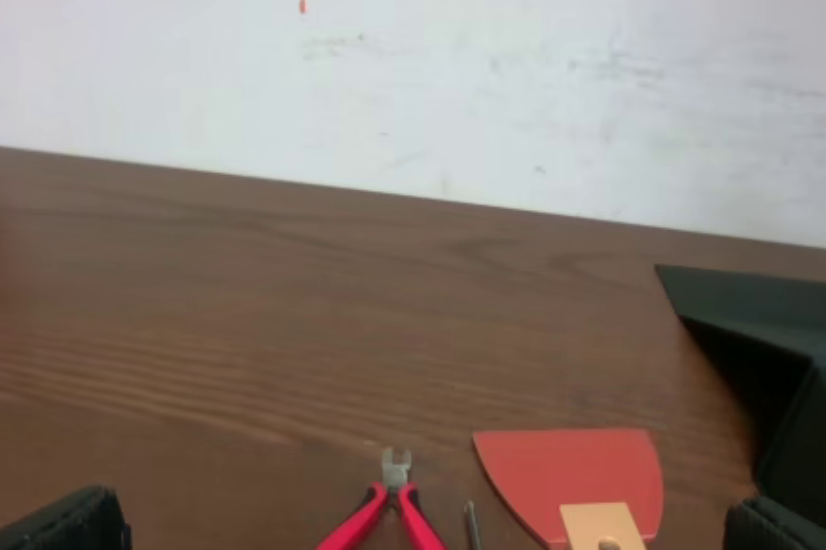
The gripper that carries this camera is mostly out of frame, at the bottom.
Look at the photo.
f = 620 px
Prompt: In this picture, how far from the camera is the orange scraper?
Response: It's roughly 0.305 m from the lens.

Prompt: Looking at the gripper, is the orange scraper off to its left or its right?
Response: Right, judging by the image.

